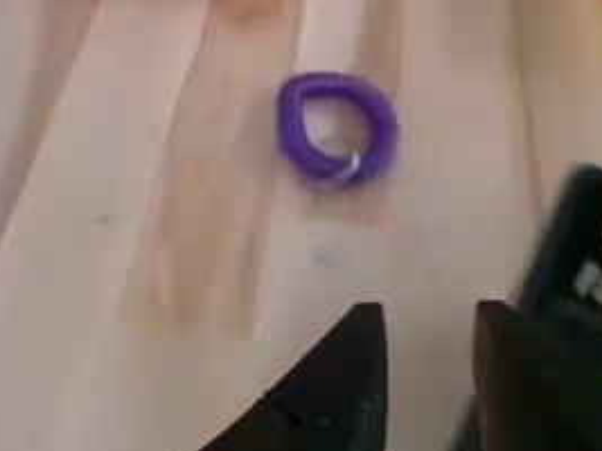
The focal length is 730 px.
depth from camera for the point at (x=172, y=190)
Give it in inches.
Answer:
~10.5 in
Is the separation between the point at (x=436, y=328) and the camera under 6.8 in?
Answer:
No
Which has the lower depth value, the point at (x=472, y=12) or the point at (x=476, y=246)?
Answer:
The point at (x=476, y=246)
